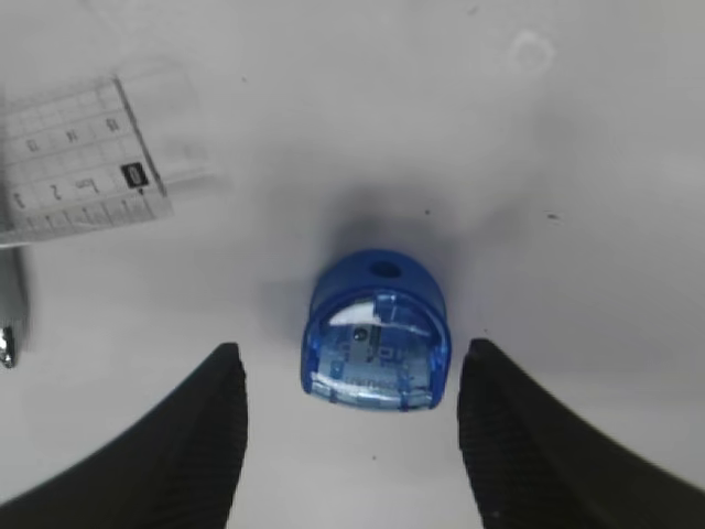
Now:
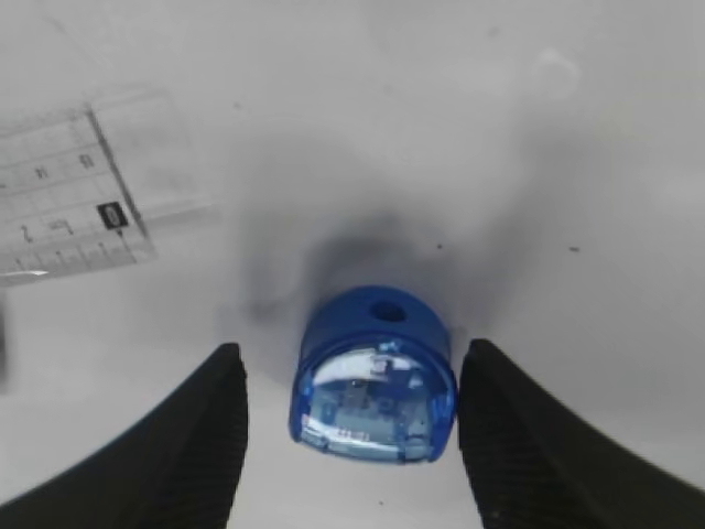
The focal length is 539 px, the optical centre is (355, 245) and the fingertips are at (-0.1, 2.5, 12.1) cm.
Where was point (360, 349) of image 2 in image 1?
[362, 303]
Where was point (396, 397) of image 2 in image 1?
[396, 346]
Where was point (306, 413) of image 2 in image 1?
[315, 368]
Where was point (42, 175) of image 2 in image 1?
[72, 138]
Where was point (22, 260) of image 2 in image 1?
[51, 217]
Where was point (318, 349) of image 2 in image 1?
[325, 304]
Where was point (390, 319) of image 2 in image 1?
[388, 275]
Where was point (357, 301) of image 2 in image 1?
[358, 261]
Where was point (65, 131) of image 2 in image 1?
[94, 98]
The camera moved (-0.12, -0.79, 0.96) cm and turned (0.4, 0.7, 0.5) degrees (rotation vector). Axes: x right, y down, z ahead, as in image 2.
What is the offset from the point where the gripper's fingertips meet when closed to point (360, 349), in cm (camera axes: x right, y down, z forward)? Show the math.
In image 1: (362, 303)
Lens distortion: small
Corrected for the turn = (362, 303) rotated by (-0.4, -0.7, -0.5) degrees = (356, 307)
Parallax in y = 307 - 349 = -42 px
Pixels from centre = 307 - 245 = 62 px
Depth = (focal length · move down - pixels from centre · move ahead) / parallax = (539 · (-0.79) - 62 · 0.96) / (-42) = (-425.81 - 59.52) / (-42) = -485.33 / (-42) = 11.6 cm
Right of the camera = (x - centre x) · depth / focal length = (360 - 355) · 11.6 / 539 = 0.1 cm
Down from the camera = (y - centre y) · depth / focal length = (349 - 245) · 11.6 / 539 = 2.2 cm
Offset = (right, down, depth) - fingertips = (0.1, 2.2, 11.6) - (-0.1, 2.5, 12.1) = (0.2, -0.3, -0.5) cm
Between the fingers? yes
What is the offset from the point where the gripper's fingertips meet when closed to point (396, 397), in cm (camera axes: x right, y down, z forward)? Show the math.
In image 1: (396, 346)
Lens distortion: small
Corrected for the turn = (396, 346) rotated by (-0.4, -0.7, -0.5) degrees = (390, 349)
Parallax in y = 349 - 397 = -48 px
Pixels from centre = 349 - 245 = 104 px
Depth = (focal length · move down - pixels from centre · move ahead) / parallax = (539 · (-0.79) - 104 · 0.96) / (-48) = (-425.81 - 99.84) / (-48) = -525.65 / (-48) = 11.0 cm
Right of the camera = (x - centre x) · depth / focal length = (396 - 355) · 11.0 / 539 = 0.8 cm
Down from the camera = (y - centre y) · depth / focal length = (397 - 245) · 11.0 / 539 = 3.1 cm
Offset = (right, down, depth) - fingertips = (0.8, 3.1, 11.0) - (-0.1, 2.5, 12.1) = (0.9, 0.6, -1.1) cm
Between the fingers? yes
